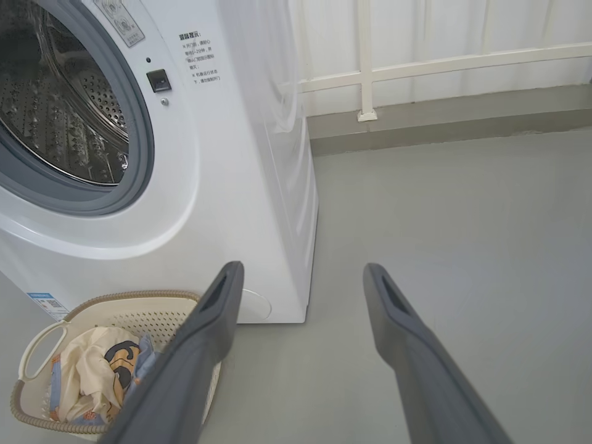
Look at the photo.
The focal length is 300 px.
From the lens, the spot at [325, 104] is about 45.5 in away.
Measured from the camera, the spot at [478, 41] is 37.9 in away.
From the lens, the spot at [29, 213] is about 18.8 in away.
Looking at the spot at [340, 293] and the spot at [338, 50], the one further back is the spot at [338, 50].
